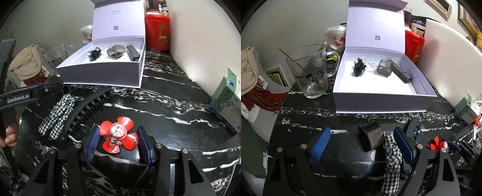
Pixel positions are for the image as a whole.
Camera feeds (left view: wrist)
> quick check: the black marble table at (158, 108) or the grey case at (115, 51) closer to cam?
black marble table
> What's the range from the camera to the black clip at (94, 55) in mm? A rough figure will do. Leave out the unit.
285
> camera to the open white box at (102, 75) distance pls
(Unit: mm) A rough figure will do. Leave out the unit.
187
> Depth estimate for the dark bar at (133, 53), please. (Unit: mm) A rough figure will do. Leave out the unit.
249
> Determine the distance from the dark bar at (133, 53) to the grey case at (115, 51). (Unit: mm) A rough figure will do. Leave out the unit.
55
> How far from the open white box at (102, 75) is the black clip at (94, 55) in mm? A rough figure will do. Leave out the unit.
155
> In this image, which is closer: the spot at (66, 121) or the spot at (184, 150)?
spot at (184, 150)
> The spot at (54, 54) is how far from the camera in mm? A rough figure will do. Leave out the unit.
214
